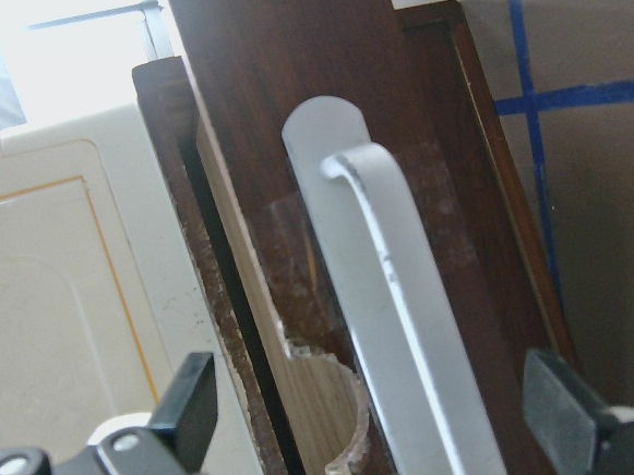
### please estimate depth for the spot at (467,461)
approximately 14.8 centimetres

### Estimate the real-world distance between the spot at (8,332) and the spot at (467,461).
approximately 22.8 centimetres

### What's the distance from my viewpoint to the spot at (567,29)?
approximately 24.6 centimetres

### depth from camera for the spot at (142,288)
approximately 27.5 centimetres

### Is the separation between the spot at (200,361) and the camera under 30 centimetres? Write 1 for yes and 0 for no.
1

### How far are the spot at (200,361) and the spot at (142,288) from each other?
approximately 15.4 centimetres

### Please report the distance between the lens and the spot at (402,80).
approximately 18.3 centimetres

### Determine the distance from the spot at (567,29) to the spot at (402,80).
approximately 12.1 centimetres

